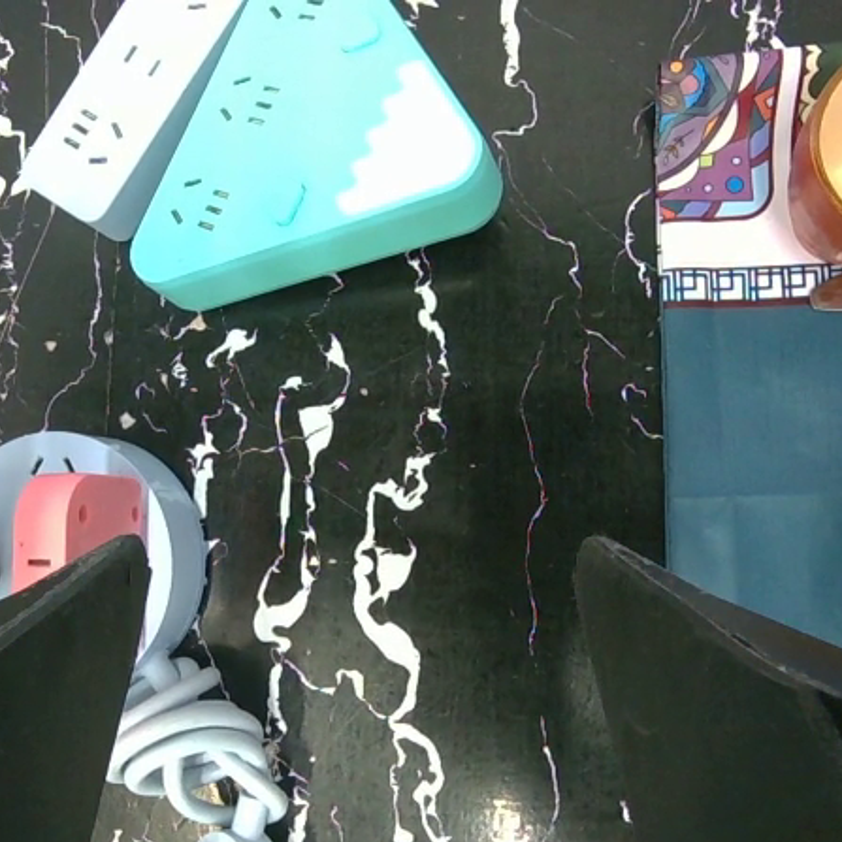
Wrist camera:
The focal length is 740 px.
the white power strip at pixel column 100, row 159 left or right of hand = left
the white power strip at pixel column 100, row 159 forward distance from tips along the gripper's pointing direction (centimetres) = 19.0
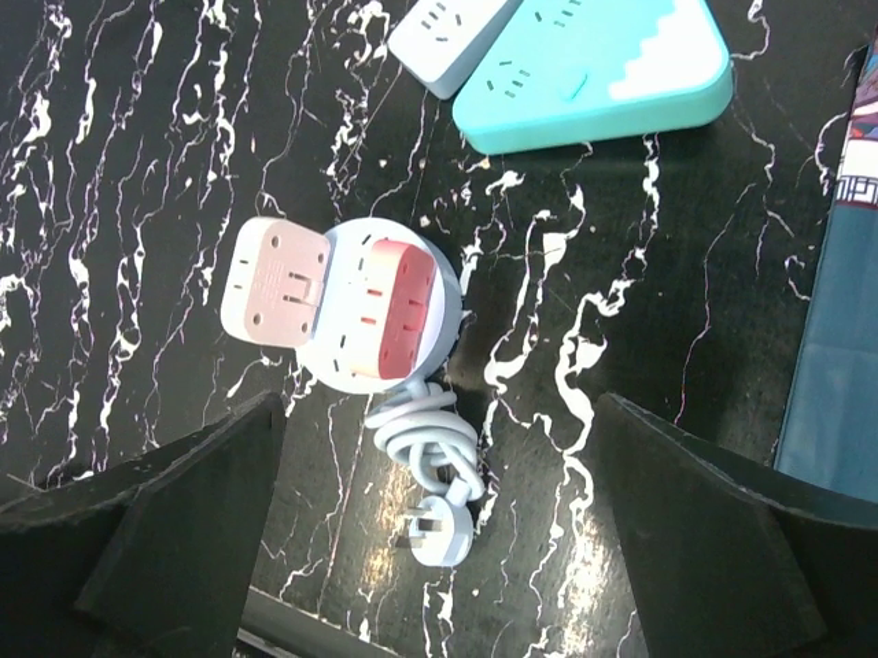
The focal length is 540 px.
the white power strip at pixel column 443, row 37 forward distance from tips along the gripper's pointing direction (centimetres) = 23.9
